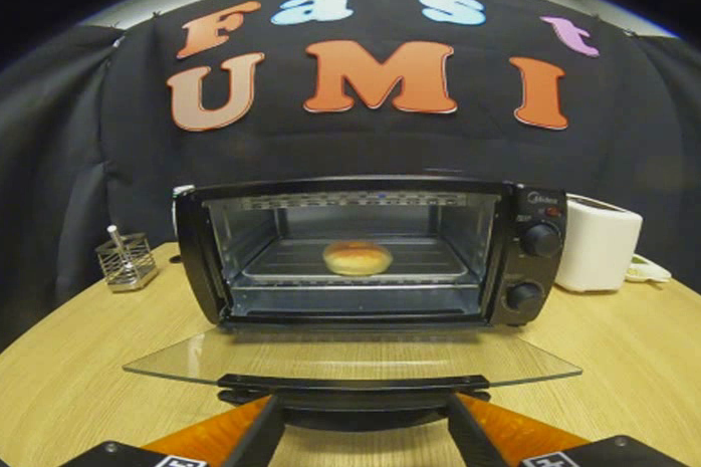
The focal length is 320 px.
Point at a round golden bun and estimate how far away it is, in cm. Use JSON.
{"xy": [358, 259], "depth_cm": 32.3}
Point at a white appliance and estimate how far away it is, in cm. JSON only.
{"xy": [600, 244], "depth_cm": 36.5}
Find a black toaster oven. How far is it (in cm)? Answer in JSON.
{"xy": [533, 209], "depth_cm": 24.2}
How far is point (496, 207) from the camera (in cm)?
25.1
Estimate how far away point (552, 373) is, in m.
0.26
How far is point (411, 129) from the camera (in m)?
0.76
